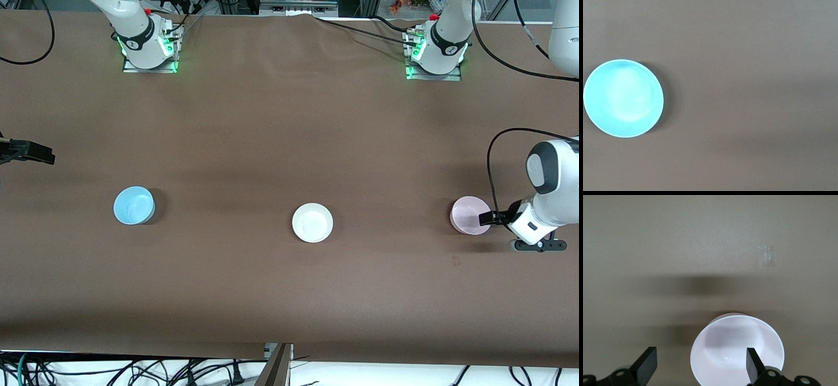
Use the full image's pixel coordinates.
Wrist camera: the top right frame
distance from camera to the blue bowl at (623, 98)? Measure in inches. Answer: Around 19.0 in.
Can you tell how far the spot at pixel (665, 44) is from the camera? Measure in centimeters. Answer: I'd estimate 47.7 cm.
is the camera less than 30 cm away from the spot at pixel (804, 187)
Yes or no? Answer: no
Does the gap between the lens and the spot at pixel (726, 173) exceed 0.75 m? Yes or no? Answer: no
